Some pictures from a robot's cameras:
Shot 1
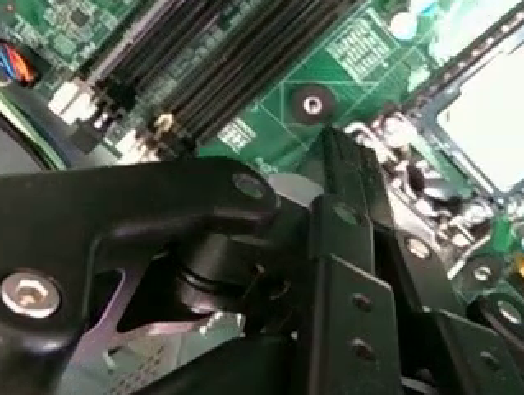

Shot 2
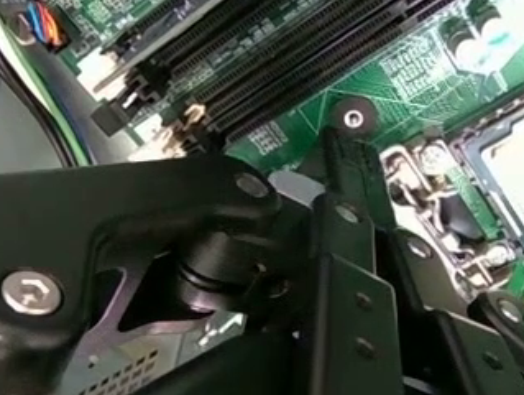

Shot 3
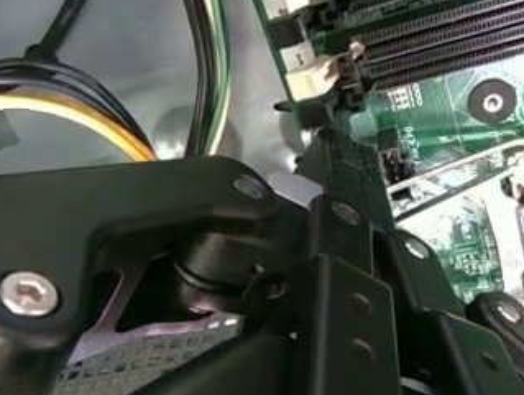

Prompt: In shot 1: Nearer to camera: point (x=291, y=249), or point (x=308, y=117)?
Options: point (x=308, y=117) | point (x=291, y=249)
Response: point (x=291, y=249)

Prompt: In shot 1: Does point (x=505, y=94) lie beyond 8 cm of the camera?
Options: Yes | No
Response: Yes

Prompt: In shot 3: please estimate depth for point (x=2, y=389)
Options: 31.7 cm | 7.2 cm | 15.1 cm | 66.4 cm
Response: 7.2 cm

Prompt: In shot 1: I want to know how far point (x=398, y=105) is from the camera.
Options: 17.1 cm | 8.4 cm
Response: 17.1 cm

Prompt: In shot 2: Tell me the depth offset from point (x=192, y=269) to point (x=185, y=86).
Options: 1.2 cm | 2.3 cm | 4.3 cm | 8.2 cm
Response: 4.3 cm

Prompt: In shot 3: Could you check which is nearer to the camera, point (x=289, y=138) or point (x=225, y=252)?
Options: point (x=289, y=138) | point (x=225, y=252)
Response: point (x=225, y=252)

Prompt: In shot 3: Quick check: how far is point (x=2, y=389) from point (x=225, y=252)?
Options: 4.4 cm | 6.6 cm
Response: 4.4 cm

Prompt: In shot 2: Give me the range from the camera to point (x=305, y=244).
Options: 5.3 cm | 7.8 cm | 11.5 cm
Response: 11.5 cm

